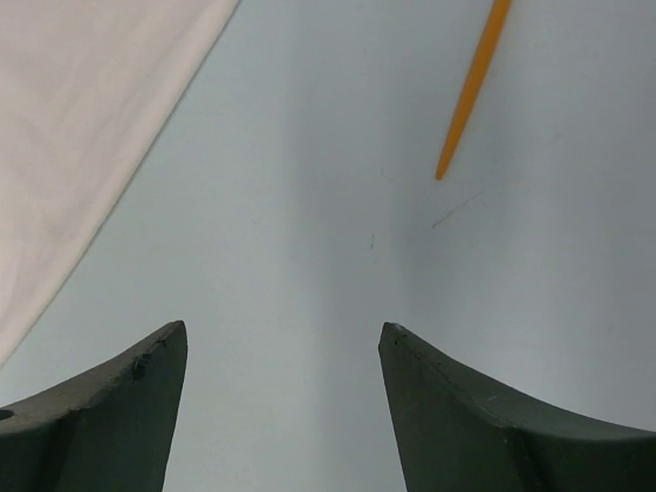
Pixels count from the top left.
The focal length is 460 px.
The left/right gap between the gripper fingers and the cloth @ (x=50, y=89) measures 21 centimetres to the left.
By my estimate, the cloth is 40 centimetres from the camera.
